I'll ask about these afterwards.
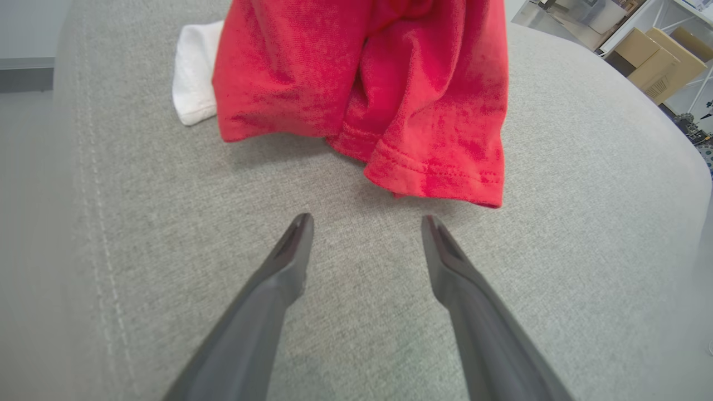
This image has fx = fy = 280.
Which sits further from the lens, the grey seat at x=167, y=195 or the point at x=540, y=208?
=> The point at x=540, y=208
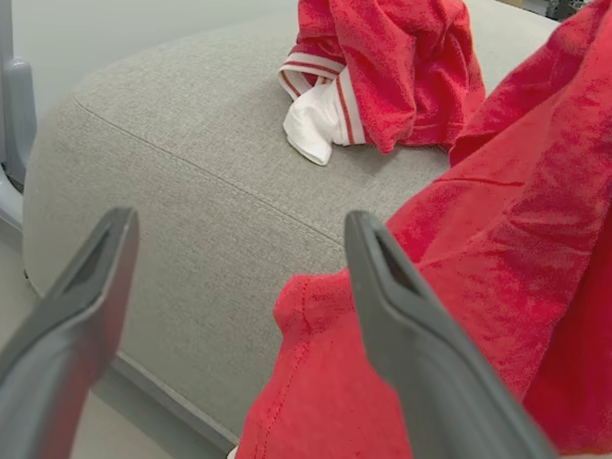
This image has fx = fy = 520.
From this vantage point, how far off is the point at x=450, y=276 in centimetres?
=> ~18.3 centimeters
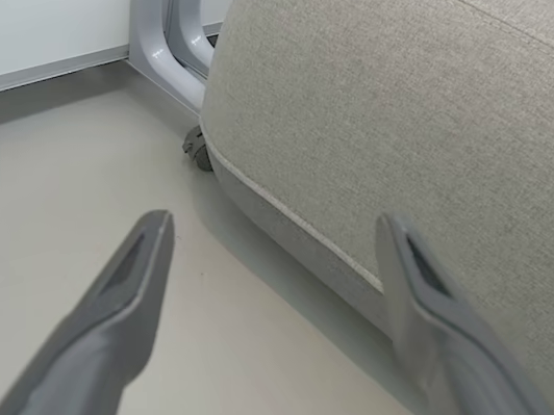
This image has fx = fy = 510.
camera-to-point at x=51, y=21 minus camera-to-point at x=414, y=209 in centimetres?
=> ~18.7 centimeters
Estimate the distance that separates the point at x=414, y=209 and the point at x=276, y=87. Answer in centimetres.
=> ~14.4 centimeters
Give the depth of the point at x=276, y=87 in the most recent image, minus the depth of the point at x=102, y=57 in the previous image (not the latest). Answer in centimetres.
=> -38.3 centimeters
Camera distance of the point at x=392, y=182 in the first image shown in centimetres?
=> ~12.2 centimeters
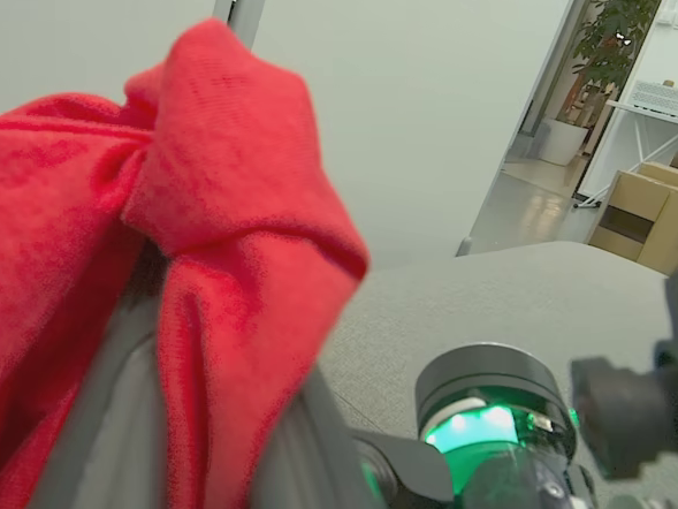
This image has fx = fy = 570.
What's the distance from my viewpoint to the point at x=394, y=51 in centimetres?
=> ~103.8 centimeters
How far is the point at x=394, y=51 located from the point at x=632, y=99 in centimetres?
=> ~353.4 centimeters
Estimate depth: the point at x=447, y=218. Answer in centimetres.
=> ~149.1 centimeters
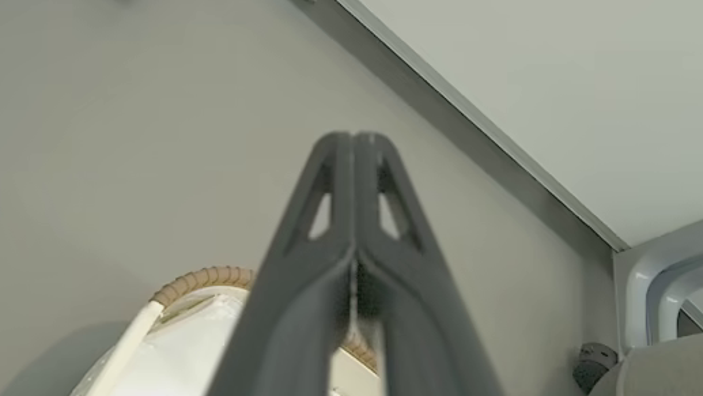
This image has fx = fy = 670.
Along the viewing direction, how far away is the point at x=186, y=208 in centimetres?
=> ~59.4 centimeters
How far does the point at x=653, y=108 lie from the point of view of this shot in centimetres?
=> ~75.8 centimeters
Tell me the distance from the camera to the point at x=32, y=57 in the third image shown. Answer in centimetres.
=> ~56.1 centimeters
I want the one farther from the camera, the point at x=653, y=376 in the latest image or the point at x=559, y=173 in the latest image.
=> The point at x=559, y=173 in the latest image
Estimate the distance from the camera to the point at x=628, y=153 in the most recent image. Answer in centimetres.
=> ~81.5 centimeters
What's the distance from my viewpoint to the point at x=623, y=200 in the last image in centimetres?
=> ~87.6 centimeters
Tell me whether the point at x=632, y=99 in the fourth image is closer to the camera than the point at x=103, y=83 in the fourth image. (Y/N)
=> N
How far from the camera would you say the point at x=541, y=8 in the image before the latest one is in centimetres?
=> ~137.0 centimeters
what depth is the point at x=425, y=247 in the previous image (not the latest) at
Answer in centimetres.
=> ~148.1 centimeters
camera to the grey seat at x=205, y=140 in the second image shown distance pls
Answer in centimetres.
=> ~40.4 centimeters
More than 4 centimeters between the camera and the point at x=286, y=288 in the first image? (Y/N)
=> Y
